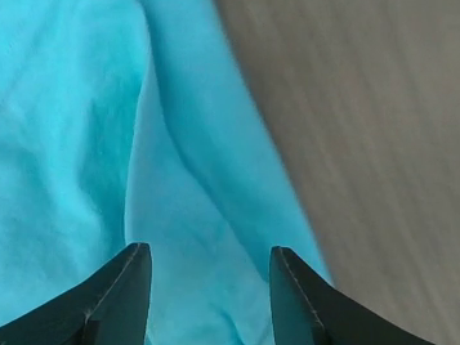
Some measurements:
Would the turquoise cloth near <27, 106> remain out ahead of the end effector after it moves 4cm forward?
Yes.
Is the turquoise cloth near <27, 106> to your left, gripper-wise?
Yes.
